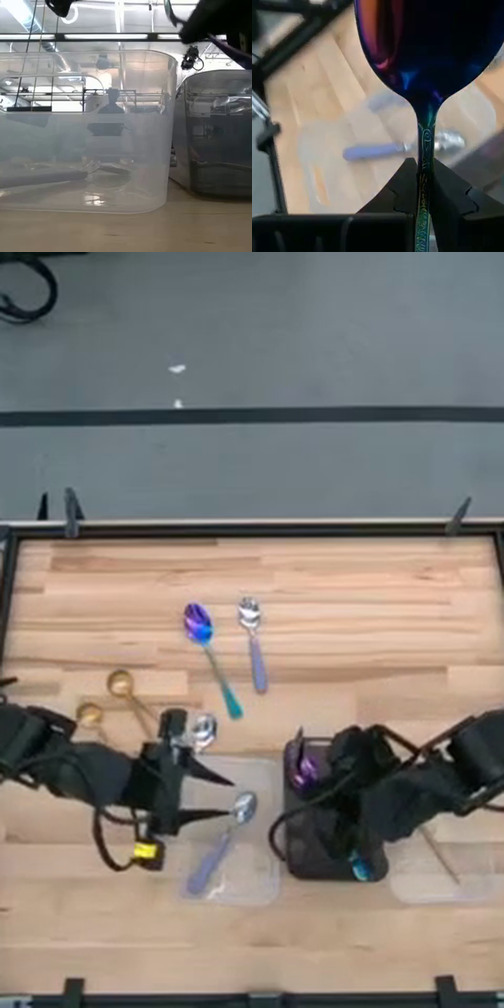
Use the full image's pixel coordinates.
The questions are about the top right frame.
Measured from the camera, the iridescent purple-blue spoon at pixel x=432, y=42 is 7.2 centimetres away.
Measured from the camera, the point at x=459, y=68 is 7.6 centimetres away.
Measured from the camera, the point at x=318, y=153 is 36.7 centimetres away.
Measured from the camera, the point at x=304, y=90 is 46.1 centimetres away.
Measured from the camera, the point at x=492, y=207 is 5.9 centimetres away.
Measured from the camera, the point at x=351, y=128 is 35.4 centimetres away.
